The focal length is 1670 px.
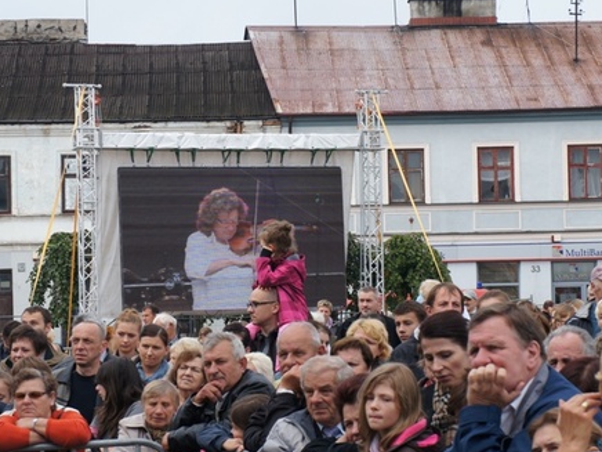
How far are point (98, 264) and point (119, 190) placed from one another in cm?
130

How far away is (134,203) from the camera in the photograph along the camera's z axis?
28035 millimetres

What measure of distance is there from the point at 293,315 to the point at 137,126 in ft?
96.8

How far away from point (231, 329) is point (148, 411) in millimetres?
3771

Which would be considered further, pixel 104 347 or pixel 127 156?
pixel 127 156

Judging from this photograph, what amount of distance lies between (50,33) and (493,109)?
1273 centimetres

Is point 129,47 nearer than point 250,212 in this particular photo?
No

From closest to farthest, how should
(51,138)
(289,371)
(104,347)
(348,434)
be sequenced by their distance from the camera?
(348,434)
(289,371)
(104,347)
(51,138)

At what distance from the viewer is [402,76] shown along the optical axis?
43.3 meters

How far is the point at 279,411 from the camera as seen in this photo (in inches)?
346

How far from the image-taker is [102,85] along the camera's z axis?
140 feet

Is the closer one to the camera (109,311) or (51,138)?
(109,311)

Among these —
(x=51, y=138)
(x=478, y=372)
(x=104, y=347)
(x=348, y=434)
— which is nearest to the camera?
(x=478, y=372)

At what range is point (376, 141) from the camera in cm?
2851

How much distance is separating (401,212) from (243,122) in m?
4.67

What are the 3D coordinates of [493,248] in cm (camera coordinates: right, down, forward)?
(494, 57, 4293)

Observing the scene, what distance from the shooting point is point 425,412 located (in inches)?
307

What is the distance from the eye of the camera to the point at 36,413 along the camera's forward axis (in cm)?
951

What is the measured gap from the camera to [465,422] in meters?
6.03

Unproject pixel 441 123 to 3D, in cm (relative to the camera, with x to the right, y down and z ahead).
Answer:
(357, -260, 4255)

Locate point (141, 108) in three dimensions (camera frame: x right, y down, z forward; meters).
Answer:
(-4.00, -2.95, 41.95)

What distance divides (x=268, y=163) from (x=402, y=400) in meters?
21.5

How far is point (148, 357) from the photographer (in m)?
12.3
